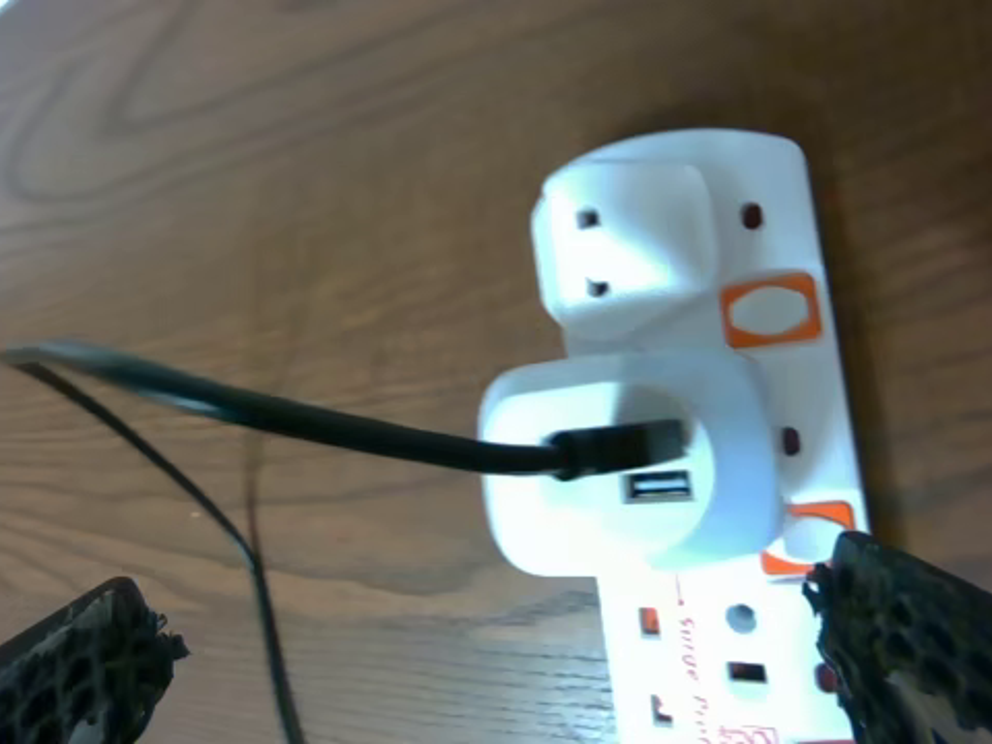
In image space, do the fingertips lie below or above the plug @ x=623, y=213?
Below.

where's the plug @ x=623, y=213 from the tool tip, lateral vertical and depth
Right: 4.1 cm, then up: 3.6 cm, then forward: 10.2 cm.

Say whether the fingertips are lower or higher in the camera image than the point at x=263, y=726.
Higher.

